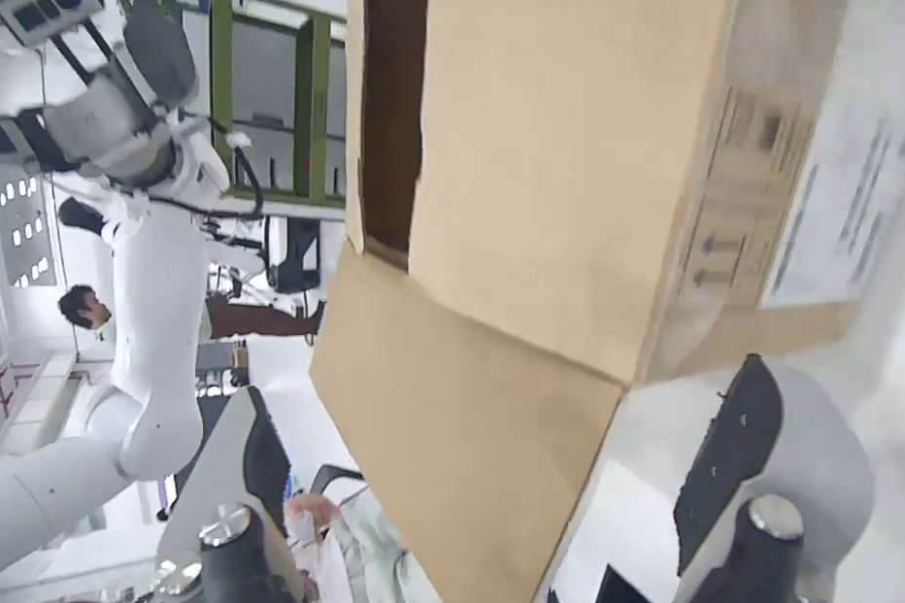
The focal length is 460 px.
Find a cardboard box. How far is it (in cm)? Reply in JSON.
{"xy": [601, 180], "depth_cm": 13.3}
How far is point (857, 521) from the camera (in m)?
0.075
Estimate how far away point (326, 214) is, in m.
1.903
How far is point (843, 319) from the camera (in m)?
0.215
